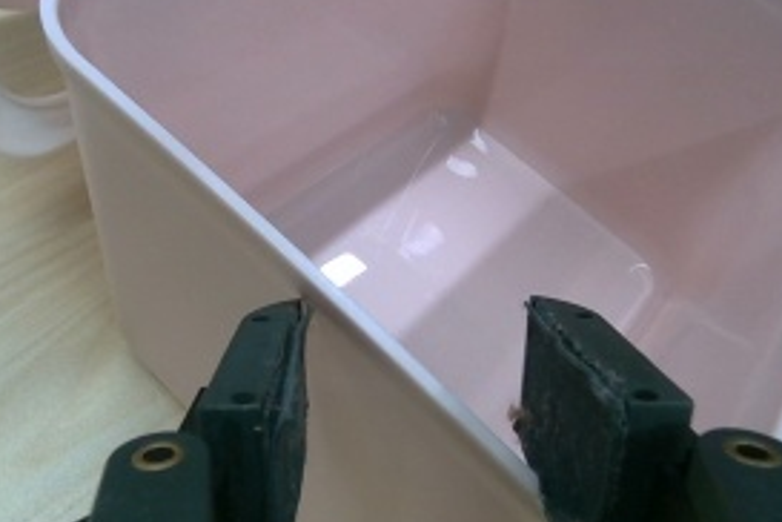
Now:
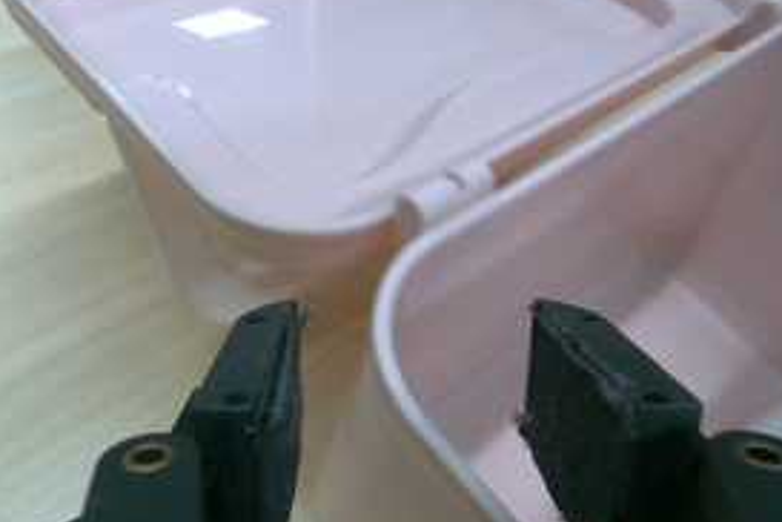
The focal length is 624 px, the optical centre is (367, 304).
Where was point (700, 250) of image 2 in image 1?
[498, 99]
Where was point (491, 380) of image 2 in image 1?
[305, 217]
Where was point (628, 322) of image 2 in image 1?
[437, 167]
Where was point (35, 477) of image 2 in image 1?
out of view
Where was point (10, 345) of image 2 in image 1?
out of view
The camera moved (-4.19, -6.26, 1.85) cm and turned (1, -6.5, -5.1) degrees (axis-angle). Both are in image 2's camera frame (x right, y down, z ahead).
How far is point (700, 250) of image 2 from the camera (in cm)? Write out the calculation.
Same point in image 1: (498, 99)
Lens distortion: small
With the camera's turn undone = (498, 99) rotated by (-1, 6.5, 5.1) degrees = (591, 120)
Disparity in y = 120 − 250 = -130 px
Pixels from centre = 120 − 304 = -184 px
Depth = (focal length × move down − pixels from centre × move ahead) / disparity = (624 × (-6.26) − (-184) × 1.85) / (-130) = (-3906.24 − (-340.4)) / (-130) = -3565.84 / (-130) = 27.4 cm
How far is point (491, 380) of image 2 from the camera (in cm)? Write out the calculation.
Same point in image 1: (305, 217)
Lens distortion: small
With the camera's turn undone = (305, 217) rotated by (-1, 6.5, 5.1) degrees = (383, 226)
Disparity in y = 226 − 380 = -154 px
Pixels from centre = 226 − 304 = -78 px
Depth = (focal length × move down − pixels from centre × move ahead) / disparity = (624 × (-6.26) − (-78) × 1.85) / (-154) = (-3906.24 − (-144.3)) / (-154) = -3761.94 / (-154) = 24.4 cm
